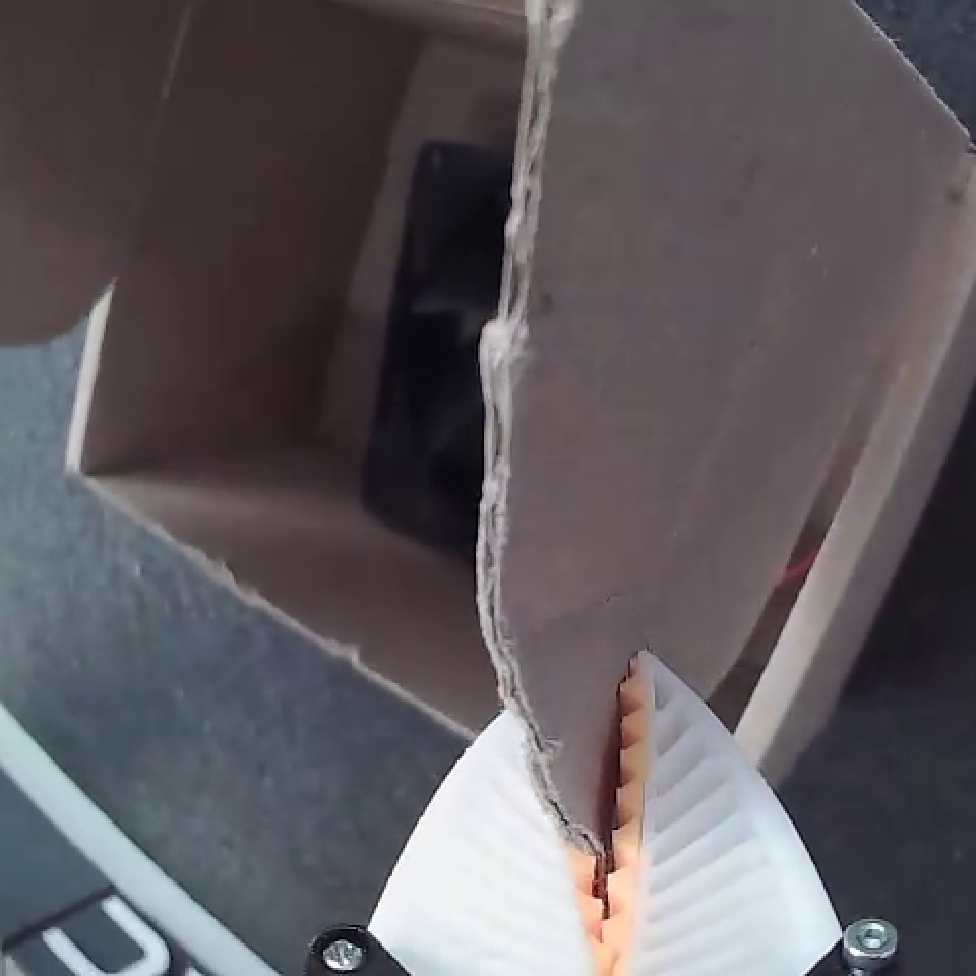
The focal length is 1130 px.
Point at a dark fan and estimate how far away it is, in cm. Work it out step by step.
Location: (436, 344)
Endpoints: (416, 538), (455, 145)
Size in pixels = sqrt((455 - 416)^2 + (538 - 145)^2) = 395 px
Real size ≈ 9.8 cm
Depth = focal length * real size / size in pixels = 1130 * 9.8 / 395 = 28.0 cm
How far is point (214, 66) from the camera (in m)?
0.222
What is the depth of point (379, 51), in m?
0.266
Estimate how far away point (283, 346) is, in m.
0.290
